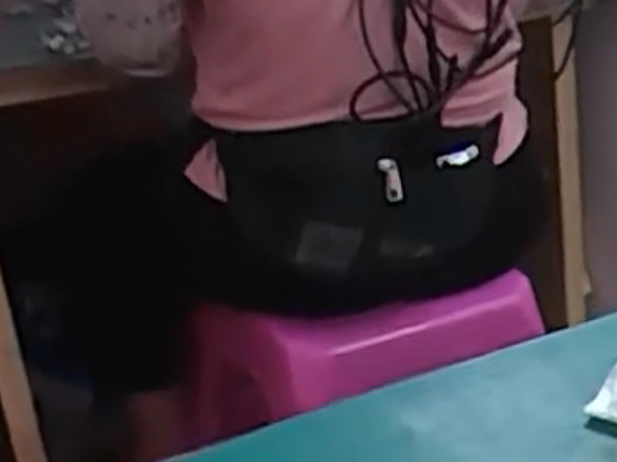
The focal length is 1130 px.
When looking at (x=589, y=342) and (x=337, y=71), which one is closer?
(x=589, y=342)

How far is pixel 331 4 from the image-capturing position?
2.907ft

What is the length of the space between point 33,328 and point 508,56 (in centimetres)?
68.8

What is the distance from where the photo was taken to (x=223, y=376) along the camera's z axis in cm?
123.5

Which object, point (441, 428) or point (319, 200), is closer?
point (441, 428)

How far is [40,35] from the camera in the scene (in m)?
1.16

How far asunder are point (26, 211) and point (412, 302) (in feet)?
1.44

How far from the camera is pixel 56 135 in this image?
113.2 centimetres

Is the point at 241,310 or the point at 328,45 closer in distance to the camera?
the point at 328,45

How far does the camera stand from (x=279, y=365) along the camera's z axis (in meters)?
1.14

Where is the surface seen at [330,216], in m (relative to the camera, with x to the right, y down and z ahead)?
(0.019, -0.013, 0.999)

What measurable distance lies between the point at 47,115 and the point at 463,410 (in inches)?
26.28

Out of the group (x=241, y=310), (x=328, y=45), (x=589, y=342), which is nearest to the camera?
(x=589, y=342)

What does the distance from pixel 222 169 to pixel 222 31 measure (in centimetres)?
12.5

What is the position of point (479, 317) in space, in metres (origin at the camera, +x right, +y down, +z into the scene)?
(0.169, 0.086, 1.117)

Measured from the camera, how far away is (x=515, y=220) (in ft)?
3.69

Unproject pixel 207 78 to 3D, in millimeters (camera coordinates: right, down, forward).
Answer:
(-93, -143, 1085)

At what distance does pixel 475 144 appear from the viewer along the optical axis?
1049 millimetres

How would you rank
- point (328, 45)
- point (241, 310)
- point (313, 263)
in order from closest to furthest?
1. point (328, 45)
2. point (313, 263)
3. point (241, 310)

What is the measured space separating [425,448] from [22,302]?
36.26 inches

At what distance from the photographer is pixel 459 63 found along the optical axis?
96.9 centimetres

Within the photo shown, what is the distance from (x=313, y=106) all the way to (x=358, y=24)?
11.1cm

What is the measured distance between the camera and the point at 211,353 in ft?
4.06
